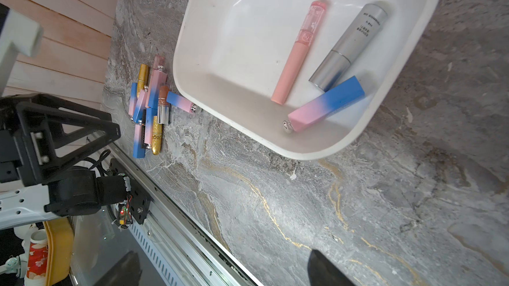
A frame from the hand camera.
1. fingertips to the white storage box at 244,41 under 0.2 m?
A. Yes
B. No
B
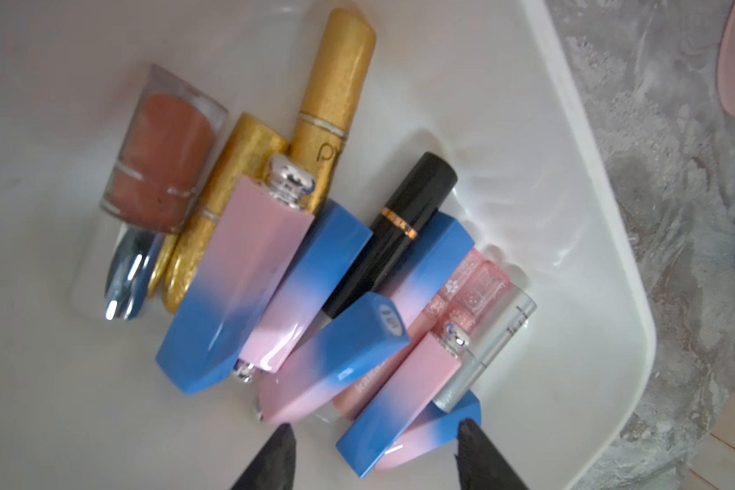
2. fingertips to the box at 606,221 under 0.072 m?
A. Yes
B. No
B
